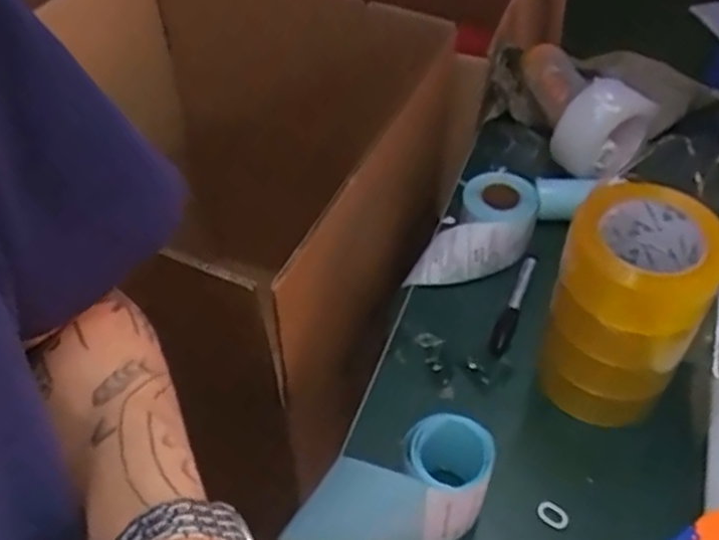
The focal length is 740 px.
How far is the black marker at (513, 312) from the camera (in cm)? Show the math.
Edge pixels: (532, 256), (493, 356)
True size across the line of sight: about 10.6 cm
Apparent size = sqrt((532 - 493)^2 + (356 - 256)^2) = 107 px
Distance = focal length * true size / apparent size = 740 * 10.6 / 107 = 73.3 cm
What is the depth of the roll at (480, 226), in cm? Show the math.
Edge pixels: (511, 173), (439, 286)
True size across the line of sight: about 13.7 cm
Apparent size = sqrt((511 - 439)^2 + (286 - 173)^2) = 134 px
Distance = focal length * true size / apparent size = 740 * 13.7 / 134 = 75.7 cm
